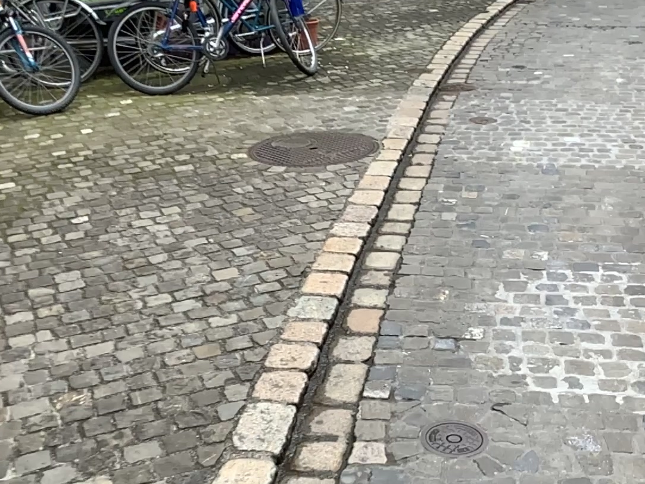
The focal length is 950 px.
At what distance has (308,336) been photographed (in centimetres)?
321

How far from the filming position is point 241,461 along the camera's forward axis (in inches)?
98.7

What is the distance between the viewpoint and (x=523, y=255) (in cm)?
386

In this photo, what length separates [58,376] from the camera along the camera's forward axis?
302cm

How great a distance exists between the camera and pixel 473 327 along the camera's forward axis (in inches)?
129

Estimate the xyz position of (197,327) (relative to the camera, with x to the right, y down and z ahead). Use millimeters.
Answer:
(-430, 294, 3277)

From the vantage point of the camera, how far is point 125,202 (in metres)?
4.64

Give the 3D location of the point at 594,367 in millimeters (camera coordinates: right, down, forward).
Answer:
(863, 398, 2971)

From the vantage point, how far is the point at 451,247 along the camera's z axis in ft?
13.0

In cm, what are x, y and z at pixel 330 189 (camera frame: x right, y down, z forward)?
(4, -26, 466)

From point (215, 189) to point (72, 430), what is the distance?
2.20m

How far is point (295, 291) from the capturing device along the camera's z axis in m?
3.54

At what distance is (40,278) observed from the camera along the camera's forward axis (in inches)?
151
